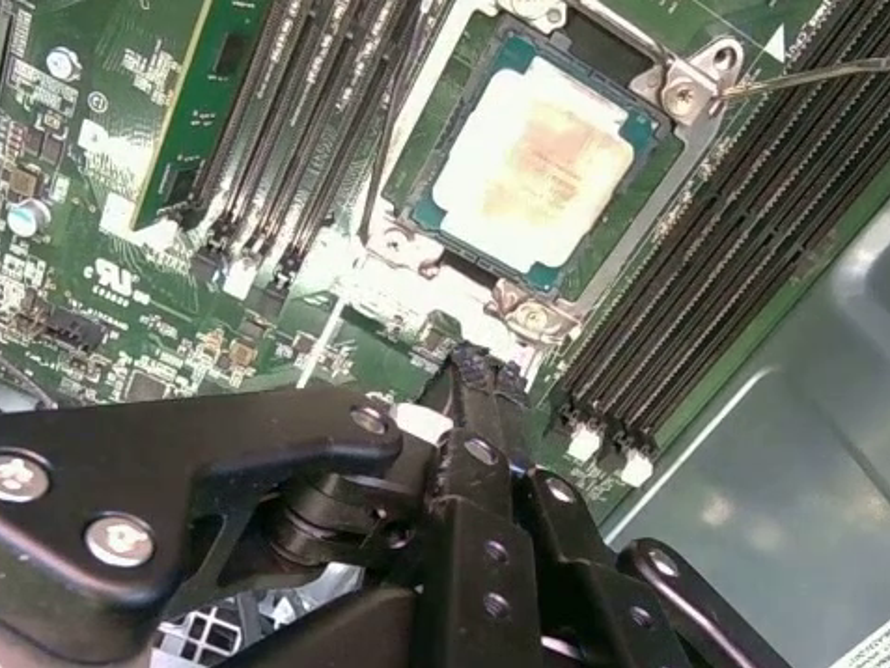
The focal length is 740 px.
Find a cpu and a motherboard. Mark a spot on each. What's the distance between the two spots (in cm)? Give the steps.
Cpu: at (545, 165), depth ≈ 19.4 cm
Motherboard: at (41, 224), depth ≈ 21.3 cm
Gap in the image plane ≈ 14.3 cm
Depth gap = 21.3 − 19.4 = 1.9 cm
Straight-line distance = √(gap in the image plane² + depth gap²) = √(14.3² + 1.9²) = 14.4 cm
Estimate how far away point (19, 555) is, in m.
0.06
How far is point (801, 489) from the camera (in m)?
0.19
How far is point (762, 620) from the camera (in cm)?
18.4
